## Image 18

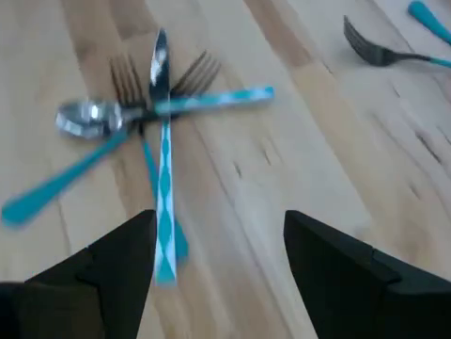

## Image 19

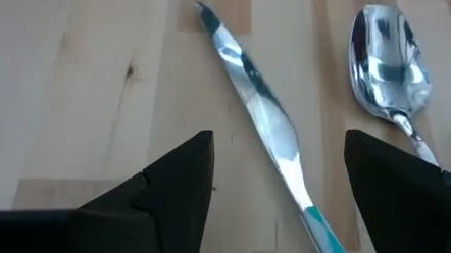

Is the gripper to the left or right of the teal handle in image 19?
Left
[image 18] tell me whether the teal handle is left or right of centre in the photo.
Left
